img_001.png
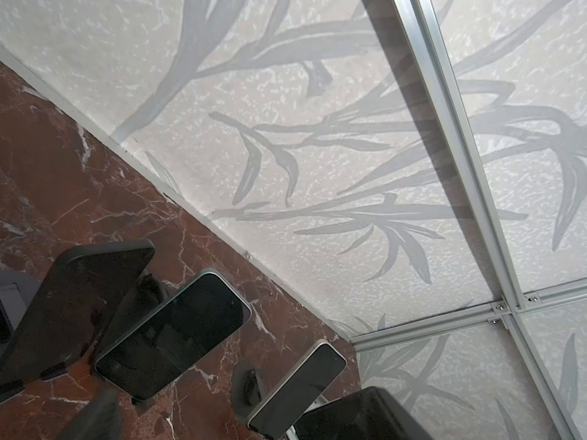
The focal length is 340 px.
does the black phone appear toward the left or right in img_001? left
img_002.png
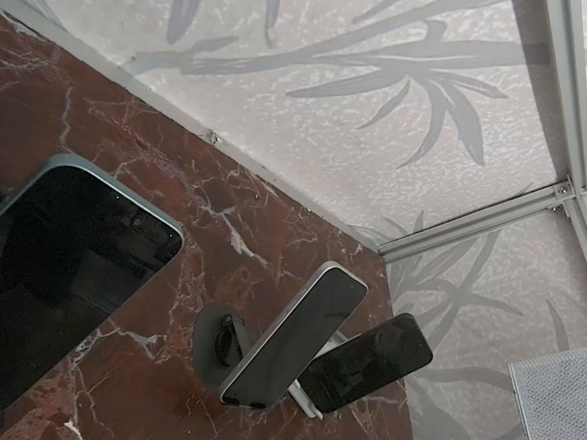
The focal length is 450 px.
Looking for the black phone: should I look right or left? right
